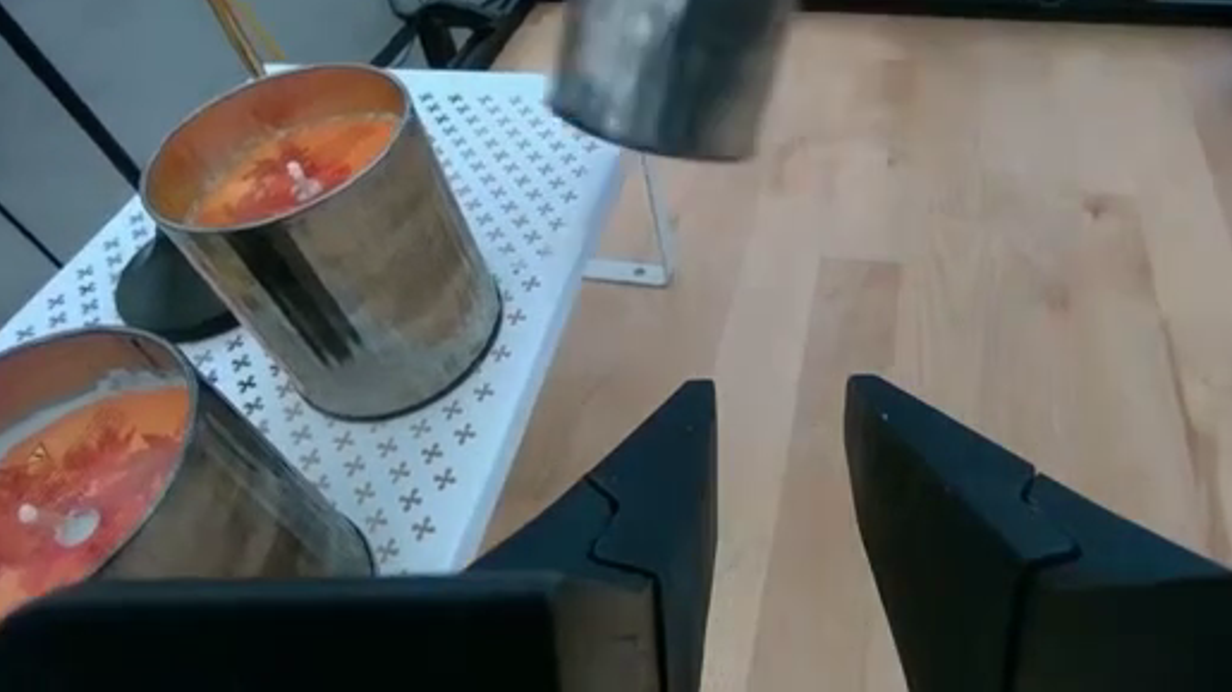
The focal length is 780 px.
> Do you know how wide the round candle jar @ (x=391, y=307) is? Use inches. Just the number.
2.6
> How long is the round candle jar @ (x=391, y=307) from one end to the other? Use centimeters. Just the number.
11.2
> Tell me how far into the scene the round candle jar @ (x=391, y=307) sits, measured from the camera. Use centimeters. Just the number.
22.7
